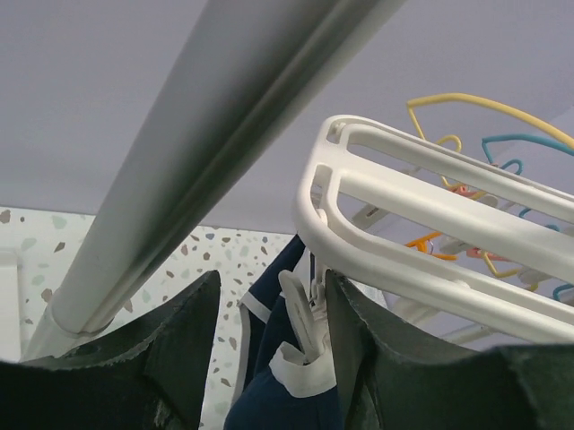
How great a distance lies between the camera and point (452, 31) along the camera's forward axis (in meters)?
0.409

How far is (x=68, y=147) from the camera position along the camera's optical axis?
1.331ft

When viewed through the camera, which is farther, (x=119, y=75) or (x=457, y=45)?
(x=457, y=45)

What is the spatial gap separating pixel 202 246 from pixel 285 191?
17.3 cm

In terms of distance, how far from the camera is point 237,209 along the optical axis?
2.033ft

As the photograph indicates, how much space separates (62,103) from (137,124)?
0.250ft

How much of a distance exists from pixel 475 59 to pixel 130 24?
417 millimetres

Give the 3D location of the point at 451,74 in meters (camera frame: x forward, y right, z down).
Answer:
(0.472, 0.216, -0.195)

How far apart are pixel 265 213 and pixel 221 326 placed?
0.723 ft

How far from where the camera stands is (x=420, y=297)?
13.1 cm

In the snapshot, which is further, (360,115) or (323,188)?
(360,115)

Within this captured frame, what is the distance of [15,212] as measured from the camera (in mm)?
451

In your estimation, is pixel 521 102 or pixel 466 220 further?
pixel 521 102

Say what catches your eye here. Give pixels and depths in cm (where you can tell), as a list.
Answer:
- clip (301,324): 16.3 cm
- navy underwear (278,408)

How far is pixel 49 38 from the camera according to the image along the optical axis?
0.995 feet

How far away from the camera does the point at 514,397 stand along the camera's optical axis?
3.2 centimetres

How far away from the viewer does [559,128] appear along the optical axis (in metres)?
0.626

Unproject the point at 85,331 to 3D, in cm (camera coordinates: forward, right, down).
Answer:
(11.6, -6.9, 3.8)
